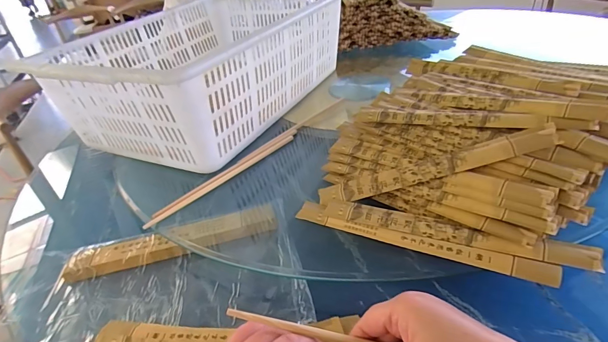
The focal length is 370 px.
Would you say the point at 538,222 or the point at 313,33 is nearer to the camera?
the point at 538,222

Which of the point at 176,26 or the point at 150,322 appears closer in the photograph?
the point at 150,322

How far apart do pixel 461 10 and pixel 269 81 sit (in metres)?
1.14

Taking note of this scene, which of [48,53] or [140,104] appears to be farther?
[48,53]

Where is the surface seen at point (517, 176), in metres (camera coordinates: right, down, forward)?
(0.214, 0.006, 0.370)

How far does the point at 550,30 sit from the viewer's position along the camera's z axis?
1.33 meters

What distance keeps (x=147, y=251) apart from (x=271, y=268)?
15.9 cm

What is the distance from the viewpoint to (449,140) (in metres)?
0.42

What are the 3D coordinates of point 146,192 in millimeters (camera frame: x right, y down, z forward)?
(-327, 44, 763)

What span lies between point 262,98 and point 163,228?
24.3 cm

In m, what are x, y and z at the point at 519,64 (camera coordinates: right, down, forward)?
(0.306, -0.151, 0.525)

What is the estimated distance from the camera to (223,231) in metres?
0.45

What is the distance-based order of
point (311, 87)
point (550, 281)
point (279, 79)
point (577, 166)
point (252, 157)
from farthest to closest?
point (311, 87), point (279, 79), point (252, 157), point (577, 166), point (550, 281)

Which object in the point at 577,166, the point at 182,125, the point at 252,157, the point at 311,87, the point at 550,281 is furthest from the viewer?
the point at 311,87

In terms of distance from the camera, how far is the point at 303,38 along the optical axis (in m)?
0.62

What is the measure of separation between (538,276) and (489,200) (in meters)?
0.08

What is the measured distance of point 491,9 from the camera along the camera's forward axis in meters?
1.36

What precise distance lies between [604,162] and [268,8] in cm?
66.0

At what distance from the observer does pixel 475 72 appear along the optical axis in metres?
0.53

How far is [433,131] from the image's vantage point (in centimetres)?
44.0

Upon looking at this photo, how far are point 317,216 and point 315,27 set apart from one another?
377 millimetres

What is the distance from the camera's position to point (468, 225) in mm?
368

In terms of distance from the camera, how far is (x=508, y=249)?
34.0 centimetres
